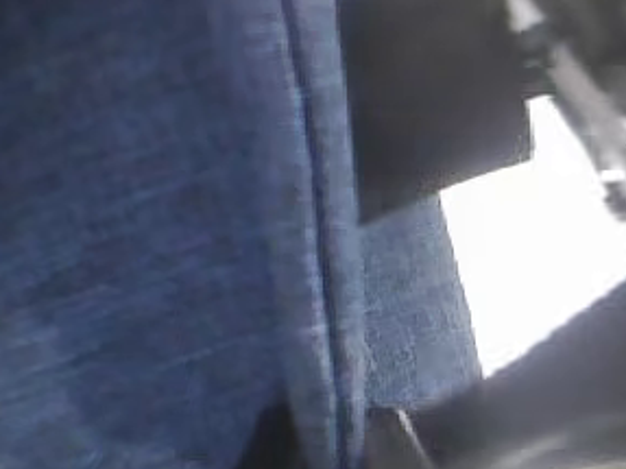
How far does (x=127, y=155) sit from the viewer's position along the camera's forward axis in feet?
0.356

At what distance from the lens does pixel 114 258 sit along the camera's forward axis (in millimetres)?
112

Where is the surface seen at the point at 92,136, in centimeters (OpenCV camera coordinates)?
(-2.2, -1.0, 10.8)

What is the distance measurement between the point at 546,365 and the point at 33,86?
80 mm

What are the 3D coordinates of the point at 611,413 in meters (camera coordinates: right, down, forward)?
(0.040, 0.024, 0.145)

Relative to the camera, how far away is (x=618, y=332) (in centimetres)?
14.9

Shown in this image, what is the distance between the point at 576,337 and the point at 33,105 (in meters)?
0.082

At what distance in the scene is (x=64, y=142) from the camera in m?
0.108

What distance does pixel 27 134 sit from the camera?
0.354 feet

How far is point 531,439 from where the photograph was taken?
14.5 cm

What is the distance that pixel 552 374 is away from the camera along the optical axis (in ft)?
0.484

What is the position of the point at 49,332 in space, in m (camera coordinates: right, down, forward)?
(-0.028, 0.010, 0.115)

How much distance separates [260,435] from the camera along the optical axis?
11.0cm

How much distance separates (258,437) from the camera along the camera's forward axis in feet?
0.357

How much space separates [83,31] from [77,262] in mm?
24
